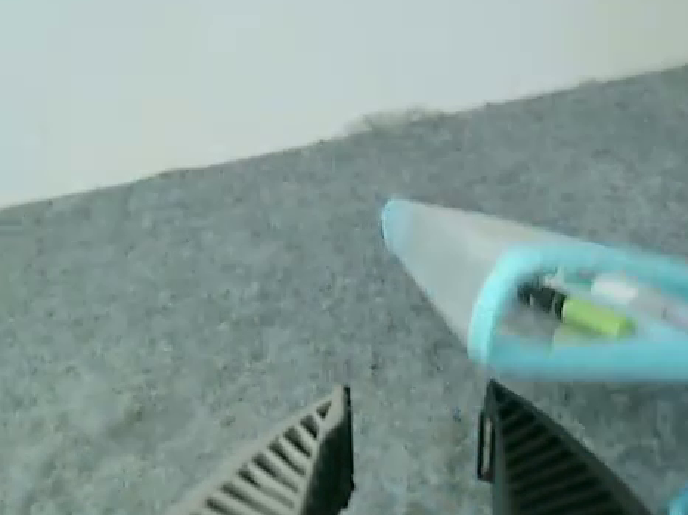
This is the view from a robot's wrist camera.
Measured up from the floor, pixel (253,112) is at 3.0 cm.
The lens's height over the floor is 23.6 cm.
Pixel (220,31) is 8.7 cm above the floor.
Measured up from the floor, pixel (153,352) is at 0.0 cm.
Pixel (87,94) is 6.5 cm above the floor.
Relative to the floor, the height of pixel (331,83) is 4.0 cm.
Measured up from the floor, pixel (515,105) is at 0.0 cm.
